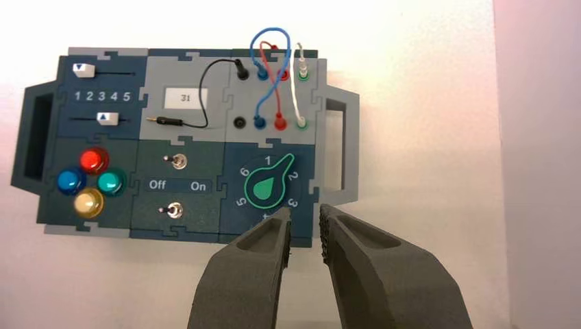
Of the spot at column 260, row 192 and the spot at column 310, row 249, the shallower in depth is the spot at column 260, row 192.
In this photo, of the spot at column 349, row 116 and the spot at column 388, row 218, the more distant one is the spot at column 388, row 218.
As for the spot at column 182, row 156 and the spot at column 410, row 27, the farther away is the spot at column 410, row 27.
The spot at column 203, row 42 lies at roughly 16.9 inches from the camera.
The spot at column 410, row 27 lies at a distance from the spot at column 260, row 192 of about 12.8 inches.
